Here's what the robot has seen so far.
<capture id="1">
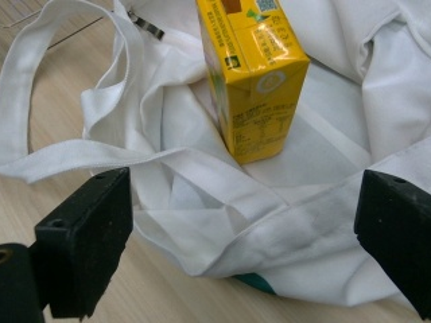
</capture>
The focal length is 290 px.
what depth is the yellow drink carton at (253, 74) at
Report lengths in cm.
Around 13.1 centimeters.
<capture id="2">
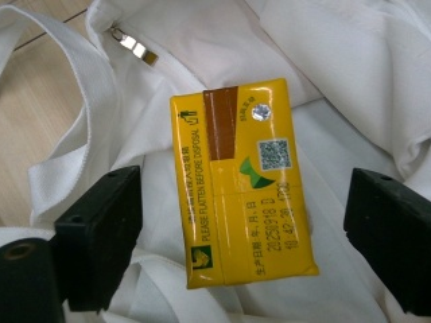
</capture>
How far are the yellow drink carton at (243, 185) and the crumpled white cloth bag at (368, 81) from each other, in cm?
That's roughly 13.5 centimeters.
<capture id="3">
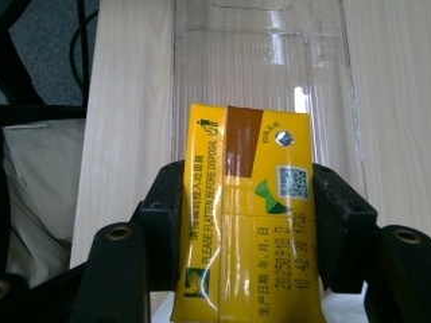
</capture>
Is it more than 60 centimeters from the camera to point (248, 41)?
no
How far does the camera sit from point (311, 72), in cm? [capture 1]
26.6 centimeters, roughly.
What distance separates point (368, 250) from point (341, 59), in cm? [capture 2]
Just about 13.5 centimeters.
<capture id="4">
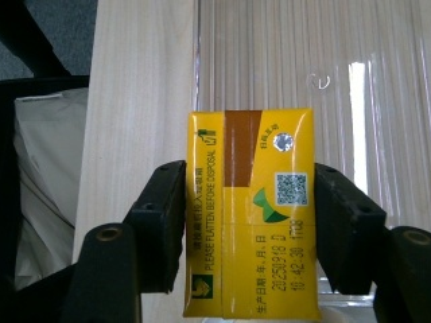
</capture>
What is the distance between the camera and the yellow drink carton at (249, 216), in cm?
About 7.2 centimeters from the camera.
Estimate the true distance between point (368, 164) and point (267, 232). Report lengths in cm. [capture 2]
That's roughly 14.7 centimeters.
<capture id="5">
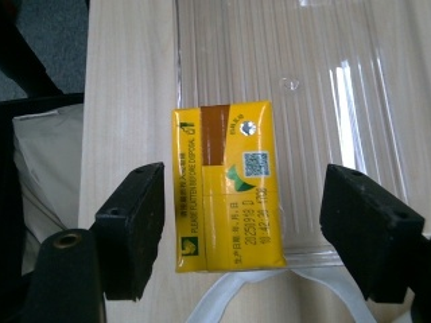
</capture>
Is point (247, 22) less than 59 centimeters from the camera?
yes
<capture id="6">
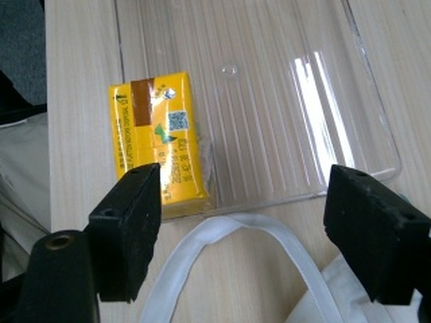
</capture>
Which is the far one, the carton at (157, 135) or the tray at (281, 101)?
I'd go with the tray.
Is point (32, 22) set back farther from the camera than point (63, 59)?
yes
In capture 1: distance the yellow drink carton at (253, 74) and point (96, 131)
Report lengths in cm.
Around 11.2 centimeters.
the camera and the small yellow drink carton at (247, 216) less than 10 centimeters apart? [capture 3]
yes
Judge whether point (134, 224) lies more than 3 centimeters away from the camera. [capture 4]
yes
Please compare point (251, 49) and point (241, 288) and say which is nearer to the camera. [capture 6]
The nearer one is point (241, 288).
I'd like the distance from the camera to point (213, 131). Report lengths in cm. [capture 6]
The camera is 25.8 centimeters from point (213, 131).
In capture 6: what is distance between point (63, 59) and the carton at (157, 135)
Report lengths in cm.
roughly 20.5 centimeters
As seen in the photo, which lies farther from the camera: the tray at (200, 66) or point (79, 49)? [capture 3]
Point (79, 49).
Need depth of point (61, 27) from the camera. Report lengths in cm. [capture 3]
It's 105.2 centimeters away.
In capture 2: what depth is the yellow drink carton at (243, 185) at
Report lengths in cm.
The yellow drink carton at (243, 185) sits about 9.0 centimeters away.
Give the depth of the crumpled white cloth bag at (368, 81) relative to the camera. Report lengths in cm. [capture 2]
Maybe 17.9 centimeters.
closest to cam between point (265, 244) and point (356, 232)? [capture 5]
Point (356, 232) is closer to the camera.
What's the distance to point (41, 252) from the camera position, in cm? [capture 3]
36.4 centimeters from the camera.
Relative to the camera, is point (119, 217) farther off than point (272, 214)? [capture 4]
yes
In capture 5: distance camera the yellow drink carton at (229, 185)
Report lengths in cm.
10.7 centimeters from the camera.
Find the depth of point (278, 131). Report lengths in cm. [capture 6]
About 25.6 centimeters.
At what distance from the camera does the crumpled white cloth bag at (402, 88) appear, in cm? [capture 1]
The depth is 20.7 centimeters.
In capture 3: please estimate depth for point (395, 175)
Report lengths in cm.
The depth is 32.3 centimeters.
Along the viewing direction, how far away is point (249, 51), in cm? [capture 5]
The depth is 25.1 centimeters.
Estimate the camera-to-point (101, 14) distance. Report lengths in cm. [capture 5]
It's 26.5 centimeters away.
